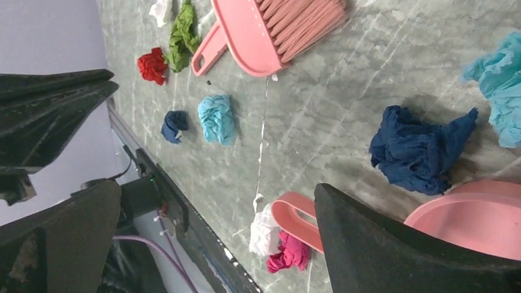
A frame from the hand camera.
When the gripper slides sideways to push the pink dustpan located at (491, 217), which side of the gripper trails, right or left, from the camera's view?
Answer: left
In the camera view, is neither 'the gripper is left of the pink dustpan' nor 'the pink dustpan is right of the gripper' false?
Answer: yes
